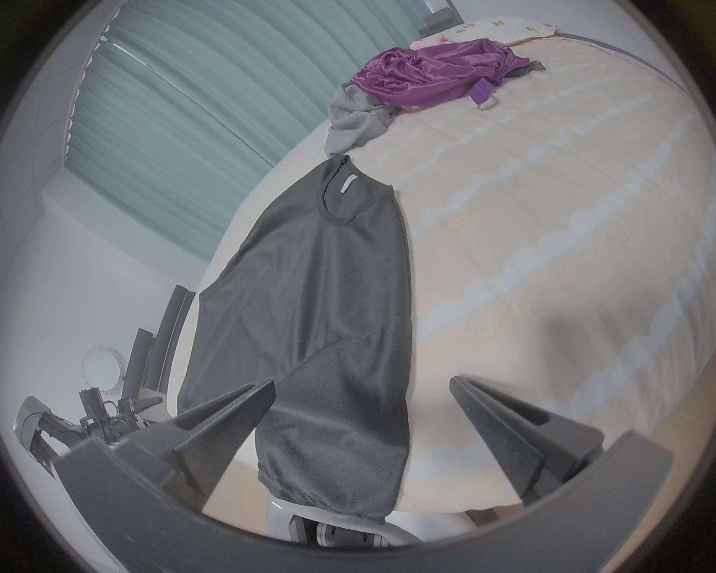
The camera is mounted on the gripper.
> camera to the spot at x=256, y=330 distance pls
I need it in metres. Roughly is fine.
Approx. 0.23 metres.
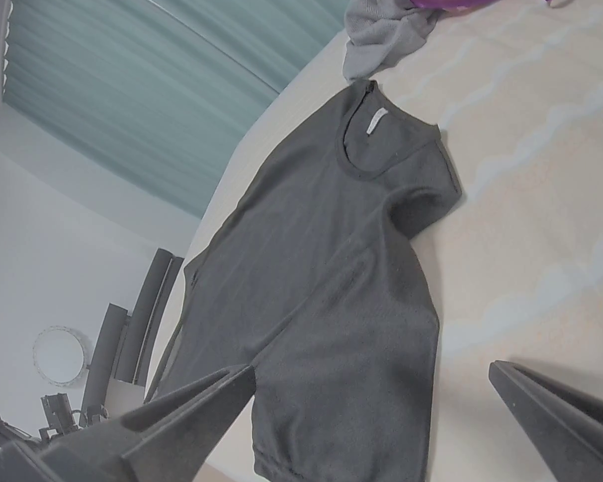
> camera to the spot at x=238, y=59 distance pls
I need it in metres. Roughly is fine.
Approx. 1.42 metres.
